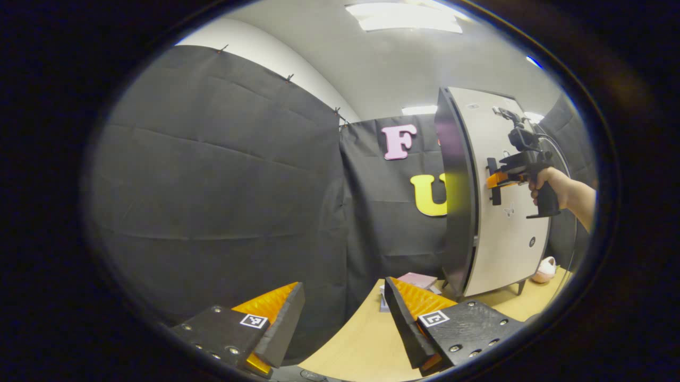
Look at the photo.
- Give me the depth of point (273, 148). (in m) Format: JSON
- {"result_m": 0.812}
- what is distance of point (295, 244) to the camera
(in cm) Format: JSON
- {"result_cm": 82.6}
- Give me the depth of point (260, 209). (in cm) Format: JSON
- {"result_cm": 69.3}
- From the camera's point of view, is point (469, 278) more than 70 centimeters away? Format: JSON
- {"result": false}
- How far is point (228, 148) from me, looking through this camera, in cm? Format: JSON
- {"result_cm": 58.1}
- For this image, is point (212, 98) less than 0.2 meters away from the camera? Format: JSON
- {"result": false}
